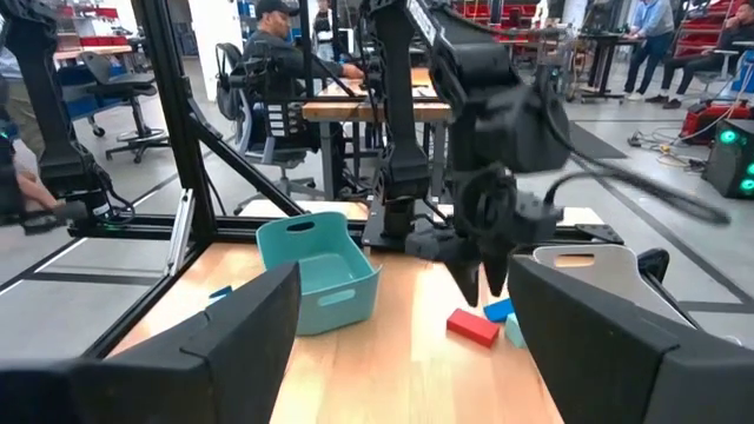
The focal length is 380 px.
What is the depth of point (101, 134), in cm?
371.9
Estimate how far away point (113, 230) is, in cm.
72.9
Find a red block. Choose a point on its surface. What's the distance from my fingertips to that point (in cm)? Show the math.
Where the fingertips would meet: pixel (412, 273), depth ≈ 10.9 cm
Red block: pixel (467, 324), depth ≈ 48.6 cm
Forward = object depth - fingertip depth = 48.6 - 10.9 = 37.7 cm
Right of the fingertips ≈ 10.7 cm
Down from the fingertips ≈ 12.9 cm
Straight-line distance = √(forward² + right² + down²) = √(37.7² + 10.7² + 12.9²) = 41.3 cm
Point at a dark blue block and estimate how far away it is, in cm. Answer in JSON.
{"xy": [498, 310], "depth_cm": 51.7}
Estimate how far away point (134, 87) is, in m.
3.550
